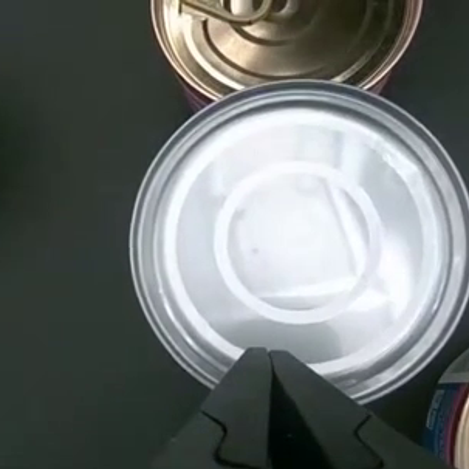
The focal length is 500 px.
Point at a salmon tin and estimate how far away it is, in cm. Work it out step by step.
Location: (240, 44)
Edges: (166, 54), (401, 54)
Size in pixels = 401 − 166 = 235 px
Physical size ≈ 7.4 cm
Depth = focal length × physical size / size in pixels = 500 × 7.4 / 235 = 15.7 cm
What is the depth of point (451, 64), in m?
0.197
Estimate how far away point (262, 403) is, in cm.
7.8
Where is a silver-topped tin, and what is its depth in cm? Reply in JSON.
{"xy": [305, 229], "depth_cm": 11.6}
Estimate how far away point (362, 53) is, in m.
0.157
